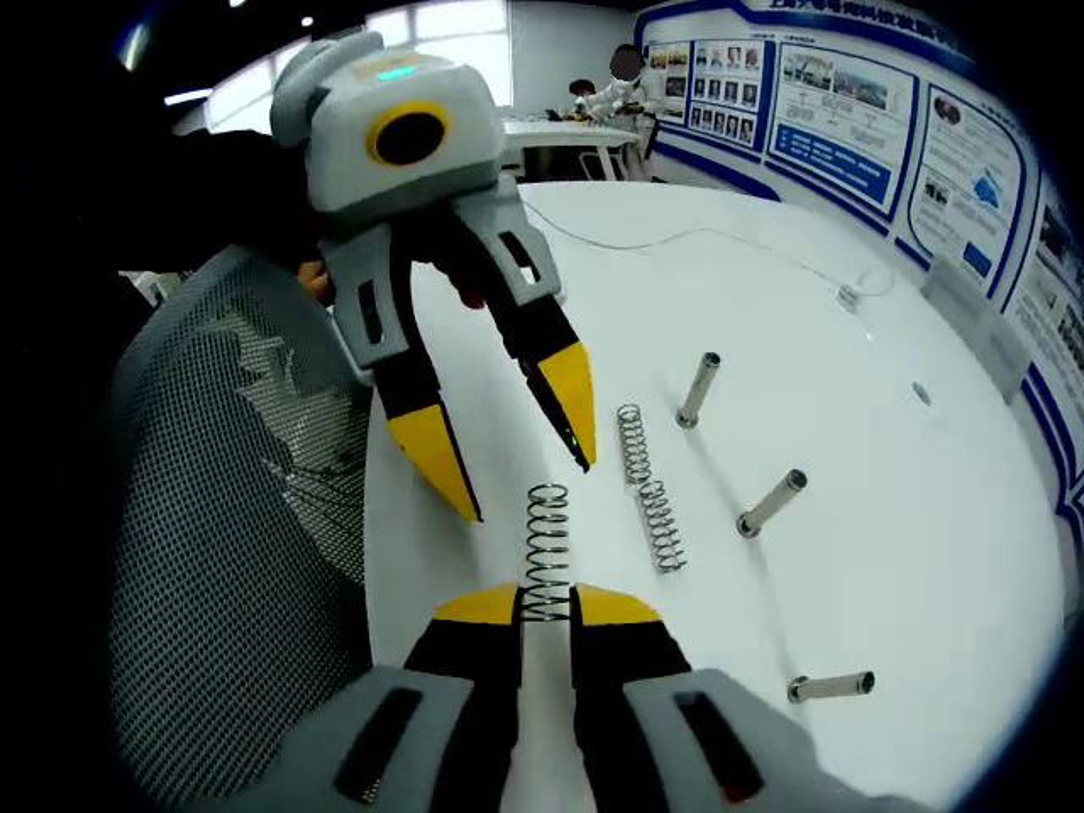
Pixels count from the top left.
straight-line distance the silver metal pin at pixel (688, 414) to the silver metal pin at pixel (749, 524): 3.3 inches
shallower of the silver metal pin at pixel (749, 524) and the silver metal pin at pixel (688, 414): The silver metal pin at pixel (749, 524)
